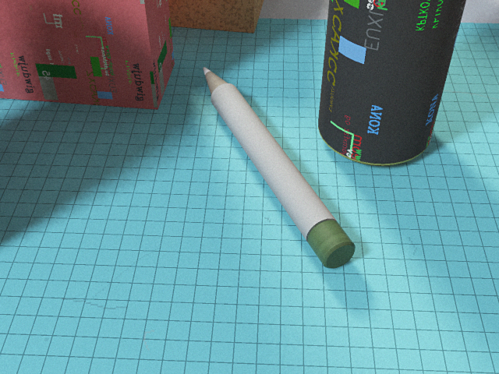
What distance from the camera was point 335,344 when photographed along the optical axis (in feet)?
0.736

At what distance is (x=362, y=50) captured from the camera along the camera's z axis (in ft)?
0.817

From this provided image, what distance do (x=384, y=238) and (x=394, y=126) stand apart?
4.8cm

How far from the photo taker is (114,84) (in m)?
0.312

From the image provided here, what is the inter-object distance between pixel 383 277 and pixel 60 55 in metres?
0.181

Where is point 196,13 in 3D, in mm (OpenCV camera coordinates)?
(-30, -100, 369)

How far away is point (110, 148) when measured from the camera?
0.300m

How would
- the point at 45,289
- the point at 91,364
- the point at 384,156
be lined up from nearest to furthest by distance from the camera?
the point at 91,364 < the point at 45,289 < the point at 384,156

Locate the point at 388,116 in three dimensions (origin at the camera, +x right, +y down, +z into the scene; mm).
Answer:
(58, -29, 266)

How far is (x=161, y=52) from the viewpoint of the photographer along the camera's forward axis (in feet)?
1.038

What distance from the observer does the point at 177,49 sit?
36.1cm

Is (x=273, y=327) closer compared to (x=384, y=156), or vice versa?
(x=273, y=327)

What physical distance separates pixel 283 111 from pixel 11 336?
0.165 meters

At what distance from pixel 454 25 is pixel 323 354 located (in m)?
0.134

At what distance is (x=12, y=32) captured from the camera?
29.8cm

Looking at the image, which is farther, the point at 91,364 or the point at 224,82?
the point at 224,82

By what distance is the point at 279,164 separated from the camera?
271 mm

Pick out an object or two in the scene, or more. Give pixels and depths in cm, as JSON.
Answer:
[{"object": "marker", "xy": [281, 175], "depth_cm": 26.6}]
